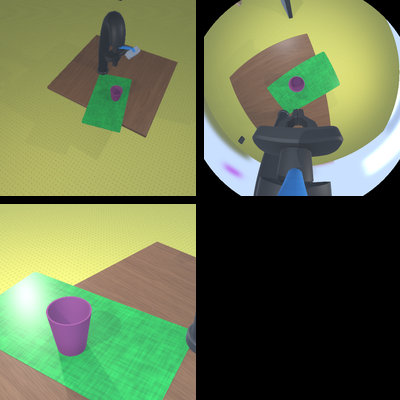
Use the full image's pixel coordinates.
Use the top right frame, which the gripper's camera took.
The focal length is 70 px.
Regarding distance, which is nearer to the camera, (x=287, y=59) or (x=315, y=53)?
(x=287, y=59)

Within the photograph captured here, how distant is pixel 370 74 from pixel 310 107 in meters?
1.589

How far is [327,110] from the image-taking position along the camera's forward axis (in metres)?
0.529

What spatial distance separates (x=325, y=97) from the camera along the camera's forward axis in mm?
485

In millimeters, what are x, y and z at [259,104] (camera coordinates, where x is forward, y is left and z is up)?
(498, 340, -51)

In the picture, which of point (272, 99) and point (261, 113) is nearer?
point (272, 99)

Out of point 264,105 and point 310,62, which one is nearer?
point 310,62

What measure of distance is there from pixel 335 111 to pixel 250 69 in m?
1.427

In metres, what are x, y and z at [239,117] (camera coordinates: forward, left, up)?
(1.335, 1.656, -0.503)

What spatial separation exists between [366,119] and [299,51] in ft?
7.930

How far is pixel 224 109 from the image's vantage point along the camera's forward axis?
4.146ft

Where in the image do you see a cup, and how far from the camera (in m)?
[296,84], 0.442 m

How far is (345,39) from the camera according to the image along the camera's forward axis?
0.767m

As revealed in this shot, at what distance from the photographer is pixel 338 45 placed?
826 mm

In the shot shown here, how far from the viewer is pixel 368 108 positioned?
4.283 ft

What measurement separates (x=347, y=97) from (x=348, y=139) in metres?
1.683

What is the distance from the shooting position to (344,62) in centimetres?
93.0

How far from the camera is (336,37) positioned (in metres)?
0.768
